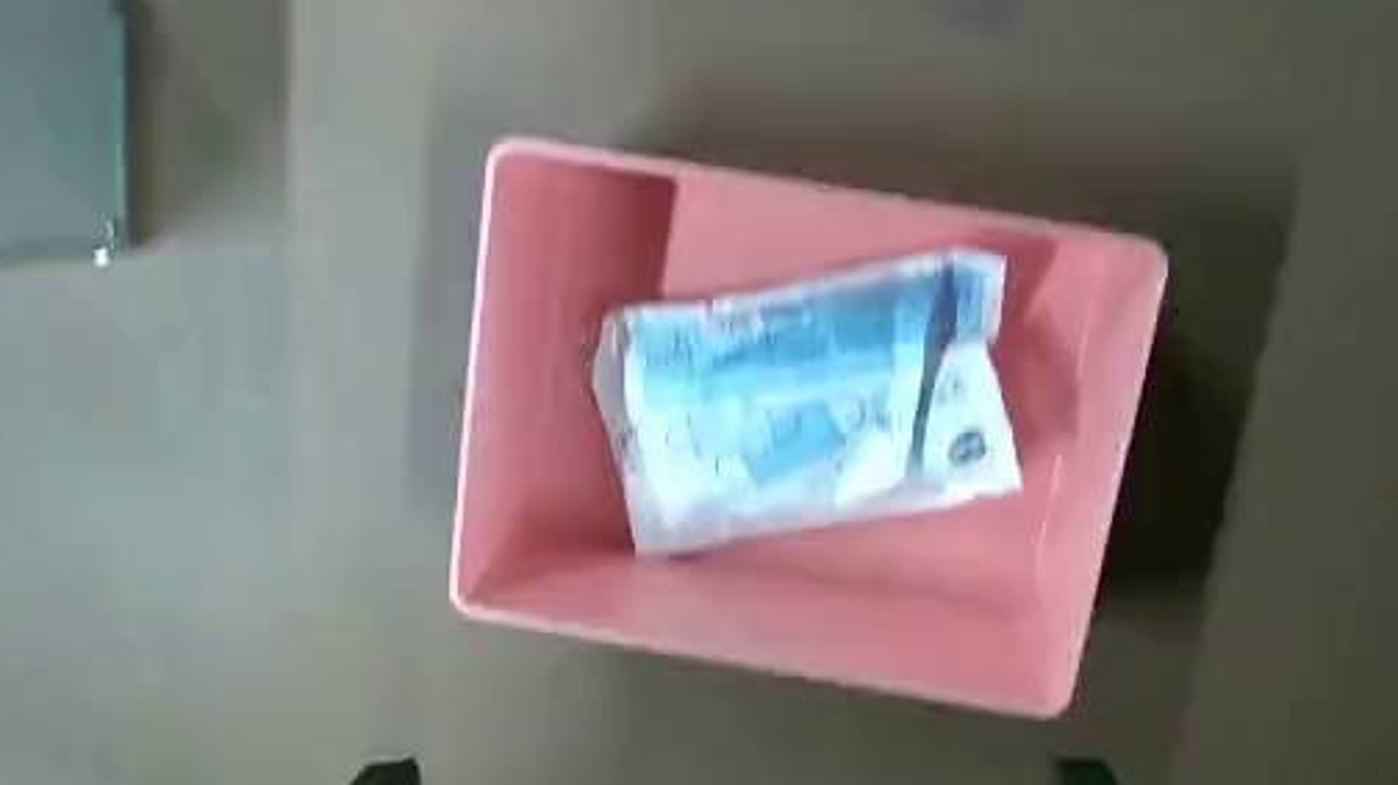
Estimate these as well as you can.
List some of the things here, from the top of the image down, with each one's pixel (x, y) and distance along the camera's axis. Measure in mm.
1. blue white plastic packet: [872, 389], 585 mm
2. pink plastic bin: [977, 606], 631 mm

